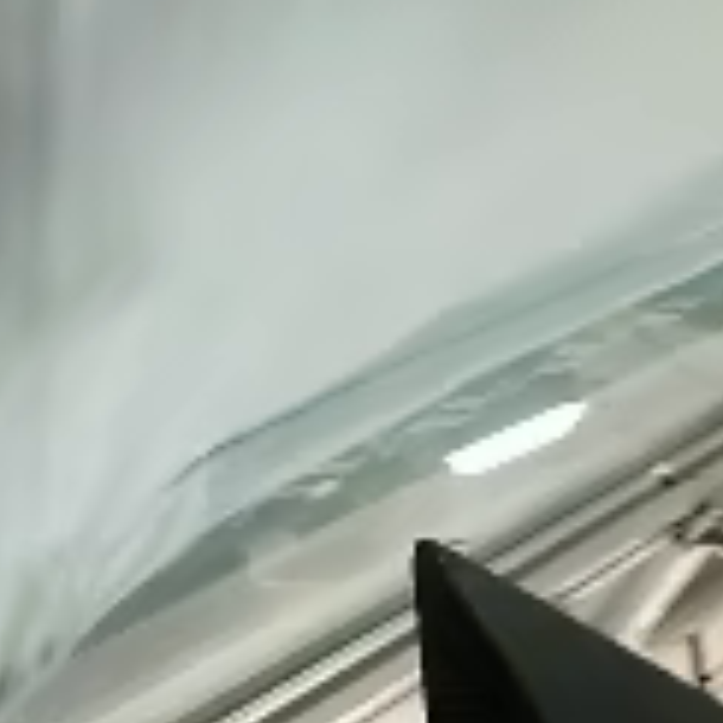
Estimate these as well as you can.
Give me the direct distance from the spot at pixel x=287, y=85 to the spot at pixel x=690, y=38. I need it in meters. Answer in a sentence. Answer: The vector from the spot at pixel x=287, y=85 to the spot at pixel x=690, y=38 has a length of 0.088 meters.
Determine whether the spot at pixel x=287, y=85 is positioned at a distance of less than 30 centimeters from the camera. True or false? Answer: true
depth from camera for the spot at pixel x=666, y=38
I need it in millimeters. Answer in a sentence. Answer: The spot at pixel x=666, y=38 lies at roughly 224 millimeters from the camera.
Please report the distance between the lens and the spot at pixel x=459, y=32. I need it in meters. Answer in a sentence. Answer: The spot at pixel x=459, y=32 is at a depth of 0.184 meters.
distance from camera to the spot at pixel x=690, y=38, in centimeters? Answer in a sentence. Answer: From where the picture was taken, the spot at pixel x=690, y=38 is about 22.9 centimeters away.
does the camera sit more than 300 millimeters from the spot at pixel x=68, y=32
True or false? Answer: false
